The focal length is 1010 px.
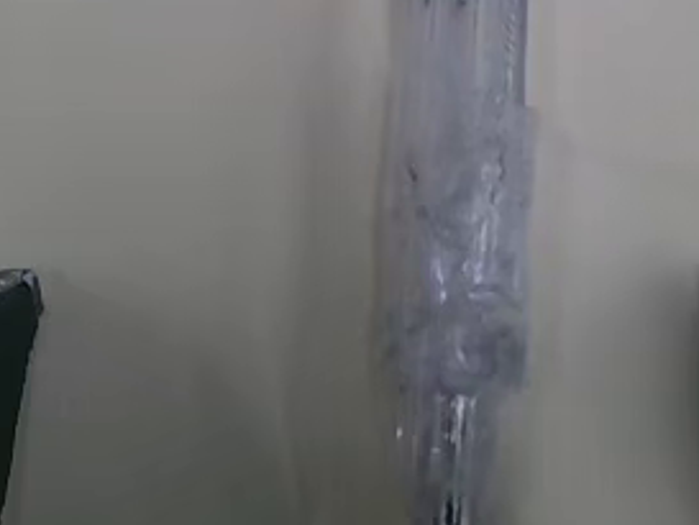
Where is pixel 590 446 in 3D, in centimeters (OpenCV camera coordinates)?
(2.4, 1.8, 10.3)

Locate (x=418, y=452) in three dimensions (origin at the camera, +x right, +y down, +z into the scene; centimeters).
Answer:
(0.6, 1.8, 9.8)

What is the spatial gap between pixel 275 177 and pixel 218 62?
14mm

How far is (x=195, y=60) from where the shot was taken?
0.104 m

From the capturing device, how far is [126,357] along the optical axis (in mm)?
100

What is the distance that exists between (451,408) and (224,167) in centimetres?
3.3

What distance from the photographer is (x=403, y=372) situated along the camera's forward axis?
98 millimetres

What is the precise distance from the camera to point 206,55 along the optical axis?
0.104 m

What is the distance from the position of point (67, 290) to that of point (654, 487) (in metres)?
0.062

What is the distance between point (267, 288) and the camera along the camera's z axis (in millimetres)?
102

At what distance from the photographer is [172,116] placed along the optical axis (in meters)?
0.103

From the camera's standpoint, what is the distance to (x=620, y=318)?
10.5cm

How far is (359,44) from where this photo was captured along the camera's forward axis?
0.104 metres

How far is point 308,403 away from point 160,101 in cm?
3.4

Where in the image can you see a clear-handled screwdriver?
[469,180]
